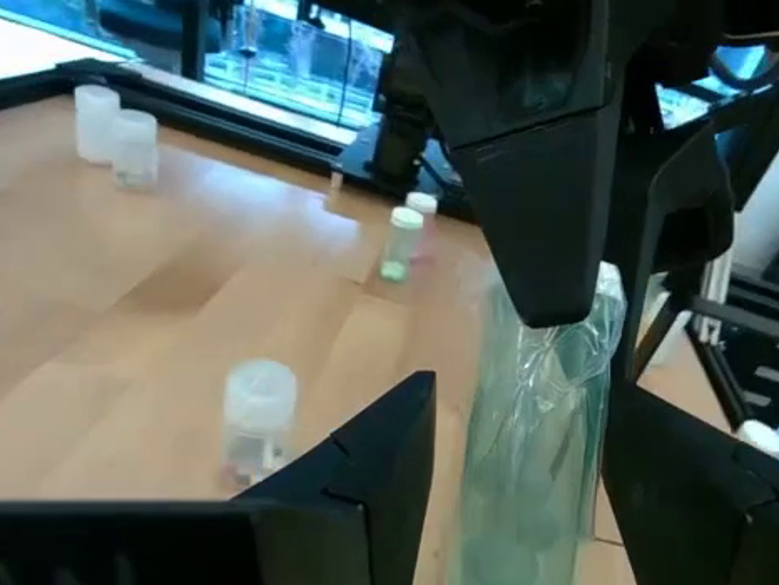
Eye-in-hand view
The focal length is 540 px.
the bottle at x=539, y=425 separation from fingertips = 0.7 in
